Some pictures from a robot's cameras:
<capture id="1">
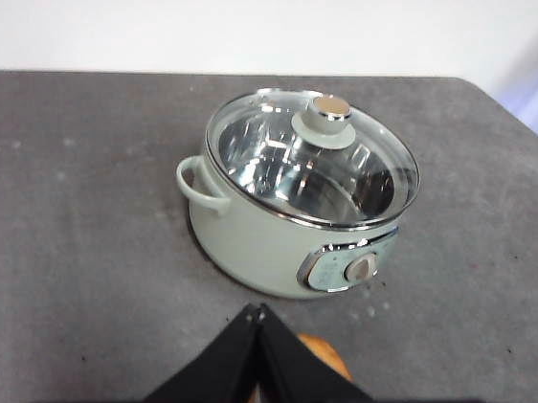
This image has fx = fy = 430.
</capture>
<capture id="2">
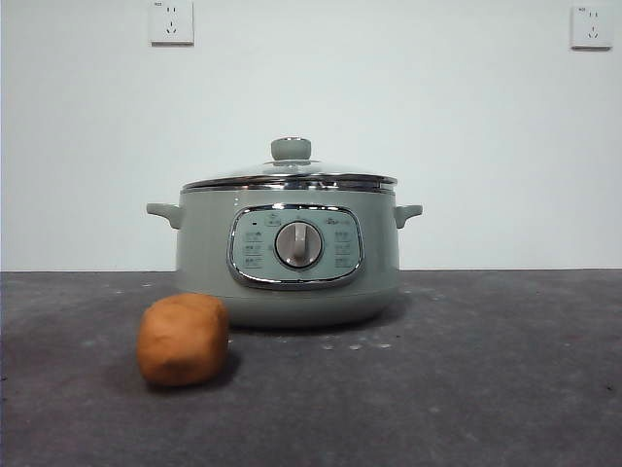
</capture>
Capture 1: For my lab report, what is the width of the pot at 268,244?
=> 22.2 centimeters
